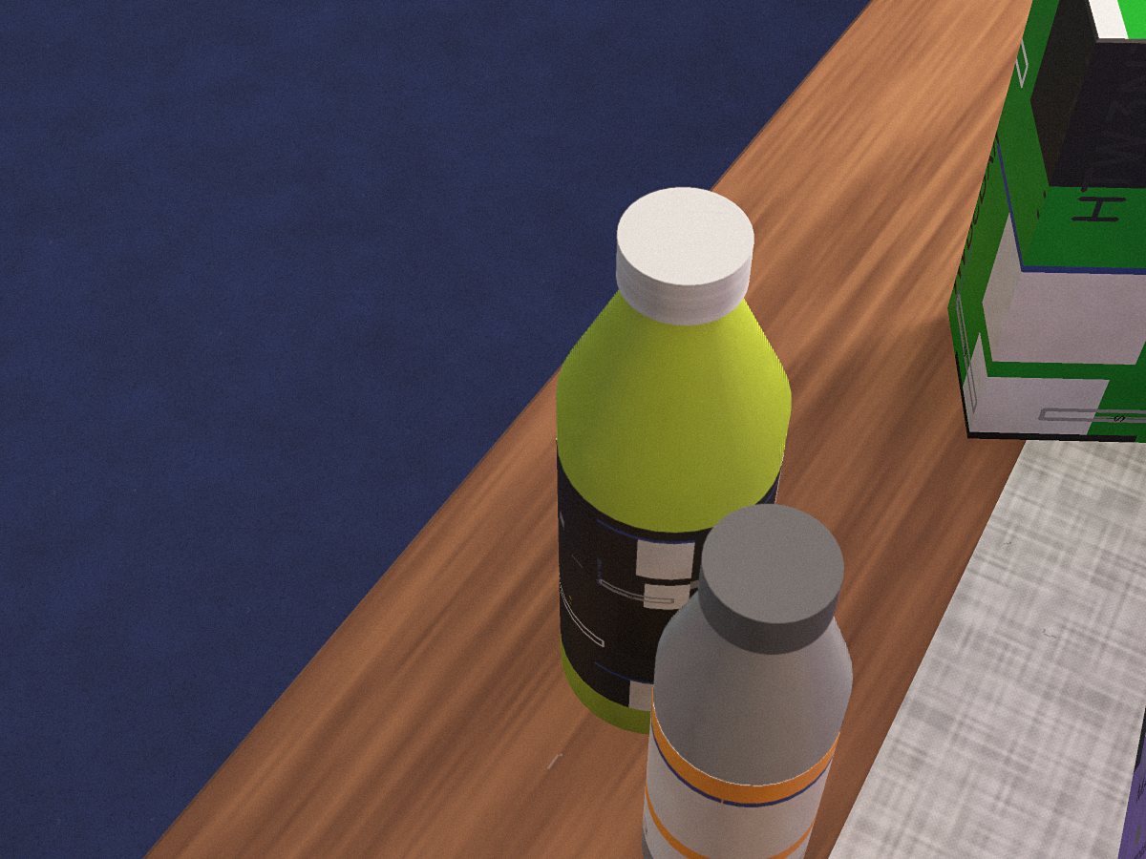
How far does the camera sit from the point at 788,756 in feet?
1.158

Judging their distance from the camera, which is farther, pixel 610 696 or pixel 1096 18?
pixel 610 696

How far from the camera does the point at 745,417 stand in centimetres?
36.5

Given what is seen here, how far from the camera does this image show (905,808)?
452mm

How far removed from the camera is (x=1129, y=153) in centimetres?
43.0

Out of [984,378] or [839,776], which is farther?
[984,378]

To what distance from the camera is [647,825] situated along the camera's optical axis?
0.422m

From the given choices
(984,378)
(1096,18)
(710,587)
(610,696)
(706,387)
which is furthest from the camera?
(984,378)

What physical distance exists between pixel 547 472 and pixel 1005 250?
0.542 feet

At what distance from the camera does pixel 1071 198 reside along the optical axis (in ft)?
1.455

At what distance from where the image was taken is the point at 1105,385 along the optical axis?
50.8cm

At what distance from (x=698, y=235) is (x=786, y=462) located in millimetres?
201

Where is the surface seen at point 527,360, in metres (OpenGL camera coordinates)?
(-0.042, 0.064, -1.452)

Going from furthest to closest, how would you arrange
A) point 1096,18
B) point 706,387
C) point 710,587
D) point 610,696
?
1. point 610,696
2. point 1096,18
3. point 706,387
4. point 710,587

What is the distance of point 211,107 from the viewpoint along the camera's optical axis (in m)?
1.671

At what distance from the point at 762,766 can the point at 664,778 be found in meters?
0.038

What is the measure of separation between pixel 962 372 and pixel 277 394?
0.973m

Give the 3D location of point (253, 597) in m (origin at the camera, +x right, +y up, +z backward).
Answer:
(-0.265, -0.139, -1.295)

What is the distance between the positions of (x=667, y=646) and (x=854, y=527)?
17.0 cm

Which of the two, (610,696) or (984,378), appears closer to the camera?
(610,696)

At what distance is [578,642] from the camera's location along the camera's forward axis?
1.472ft

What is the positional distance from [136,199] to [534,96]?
0.432 meters

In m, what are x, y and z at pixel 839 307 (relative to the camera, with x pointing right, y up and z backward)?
(0.098, 0.045, -0.573)
